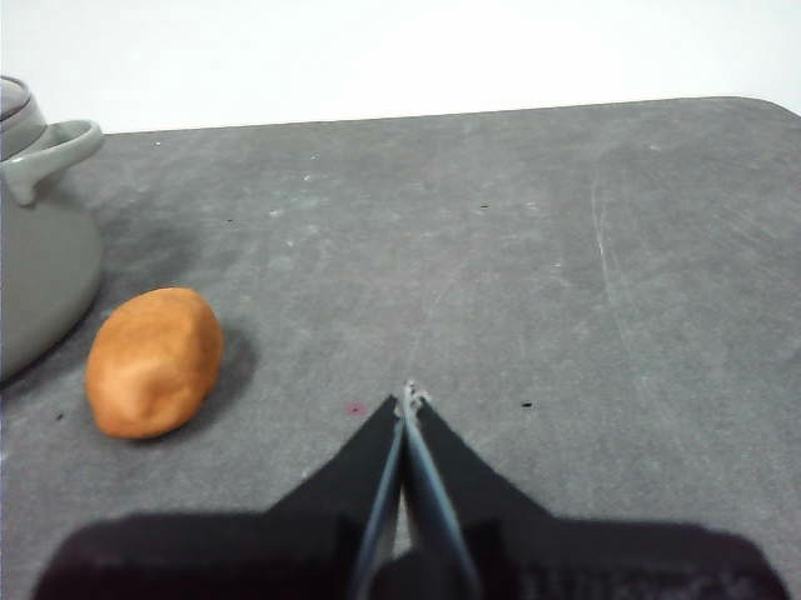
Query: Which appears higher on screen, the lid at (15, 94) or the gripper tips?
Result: the lid at (15, 94)
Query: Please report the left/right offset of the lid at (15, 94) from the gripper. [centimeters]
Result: 23.0 left
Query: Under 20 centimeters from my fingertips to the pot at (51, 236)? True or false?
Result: false
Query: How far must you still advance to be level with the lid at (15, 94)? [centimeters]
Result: 23.6
